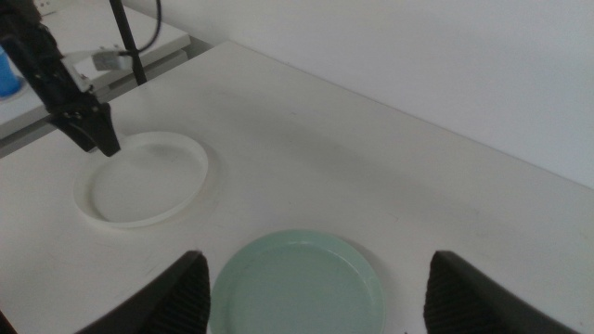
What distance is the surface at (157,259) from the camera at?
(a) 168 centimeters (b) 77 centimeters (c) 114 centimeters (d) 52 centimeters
d
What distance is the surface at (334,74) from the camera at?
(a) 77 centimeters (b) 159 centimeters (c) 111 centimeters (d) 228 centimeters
a
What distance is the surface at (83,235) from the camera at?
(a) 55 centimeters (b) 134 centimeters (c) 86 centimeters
a
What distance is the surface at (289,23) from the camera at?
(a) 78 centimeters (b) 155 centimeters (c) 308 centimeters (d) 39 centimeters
a
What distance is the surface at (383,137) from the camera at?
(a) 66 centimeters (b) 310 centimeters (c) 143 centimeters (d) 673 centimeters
a
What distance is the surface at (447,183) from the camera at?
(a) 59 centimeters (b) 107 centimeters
a
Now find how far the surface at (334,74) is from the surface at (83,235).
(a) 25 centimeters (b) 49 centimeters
b
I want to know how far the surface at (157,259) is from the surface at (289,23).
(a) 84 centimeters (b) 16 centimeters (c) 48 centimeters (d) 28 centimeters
c
